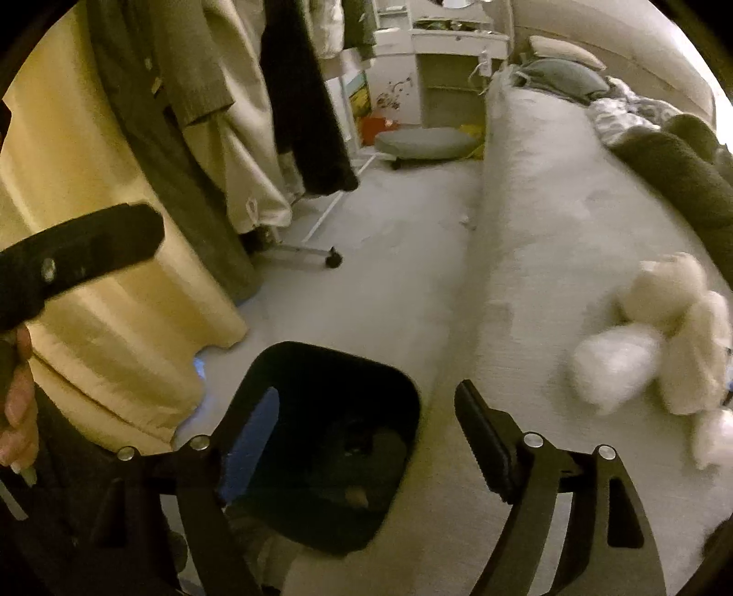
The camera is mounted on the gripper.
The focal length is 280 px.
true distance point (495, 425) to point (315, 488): 19 inches
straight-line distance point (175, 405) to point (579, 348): 30 inches
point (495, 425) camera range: 3 inches
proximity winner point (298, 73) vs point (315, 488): point (298, 73)
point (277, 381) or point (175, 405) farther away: point (175, 405)
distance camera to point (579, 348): 4 inches
